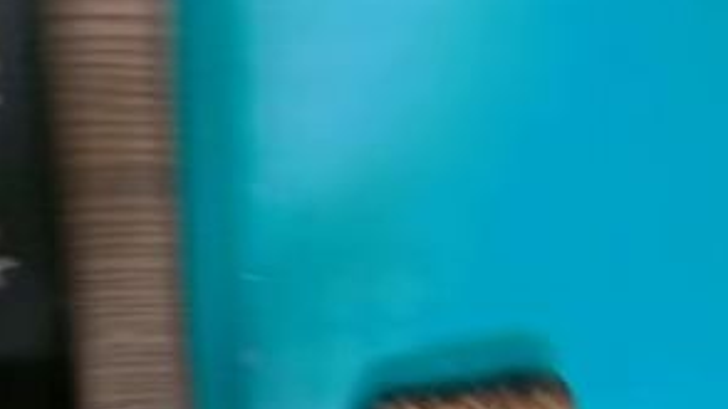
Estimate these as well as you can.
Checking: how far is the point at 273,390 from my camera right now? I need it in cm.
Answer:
roughly 23.9 cm
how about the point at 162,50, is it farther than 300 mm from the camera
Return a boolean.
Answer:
false
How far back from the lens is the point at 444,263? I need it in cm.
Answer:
roughly 24.6 cm
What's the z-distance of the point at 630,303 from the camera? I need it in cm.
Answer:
roughly 26.2 cm
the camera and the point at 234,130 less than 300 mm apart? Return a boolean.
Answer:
true
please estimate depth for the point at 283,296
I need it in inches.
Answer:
roughly 9.3 in
